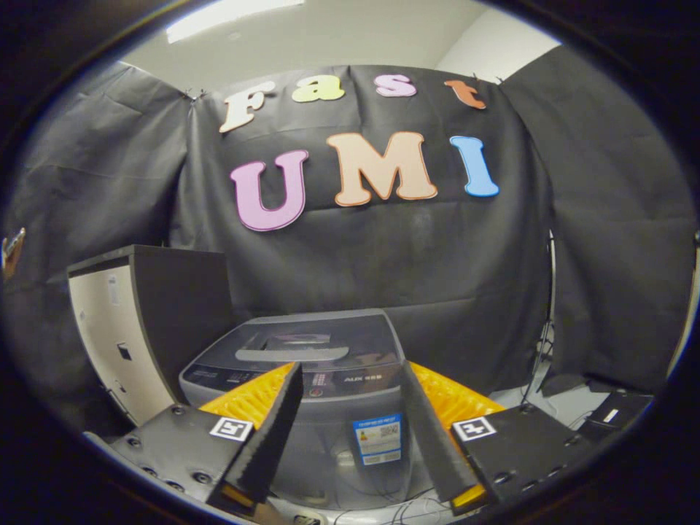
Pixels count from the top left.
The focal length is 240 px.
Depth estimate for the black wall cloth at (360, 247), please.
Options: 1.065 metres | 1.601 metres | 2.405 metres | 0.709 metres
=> 0.709 metres
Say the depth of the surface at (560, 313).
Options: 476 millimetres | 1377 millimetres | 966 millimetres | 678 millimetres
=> 678 millimetres
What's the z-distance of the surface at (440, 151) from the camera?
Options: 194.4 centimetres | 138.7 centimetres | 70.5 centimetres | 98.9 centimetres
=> 70.5 centimetres
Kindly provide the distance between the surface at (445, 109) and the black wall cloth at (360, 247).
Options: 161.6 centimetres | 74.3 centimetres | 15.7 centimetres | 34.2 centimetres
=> 74.3 centimetres
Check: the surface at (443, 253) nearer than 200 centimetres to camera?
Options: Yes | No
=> Yes
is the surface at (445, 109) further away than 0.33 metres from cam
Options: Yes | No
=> Yes
